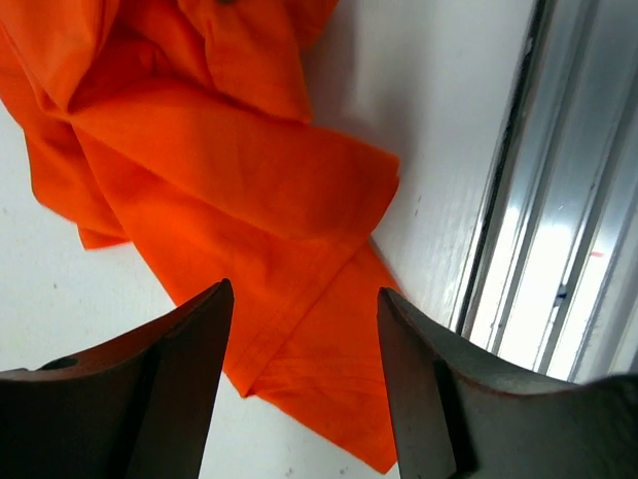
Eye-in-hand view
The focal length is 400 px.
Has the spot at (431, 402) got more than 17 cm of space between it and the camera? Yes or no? No
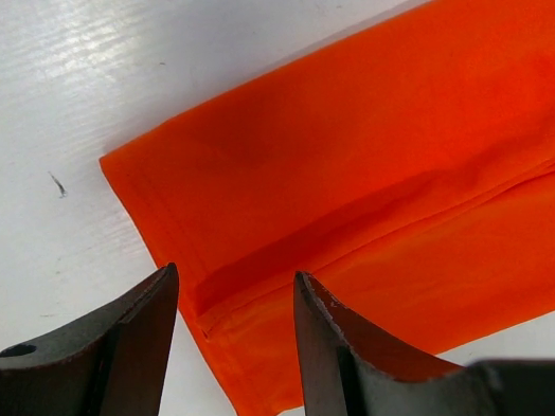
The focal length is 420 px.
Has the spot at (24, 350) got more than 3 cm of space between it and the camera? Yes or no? Yes
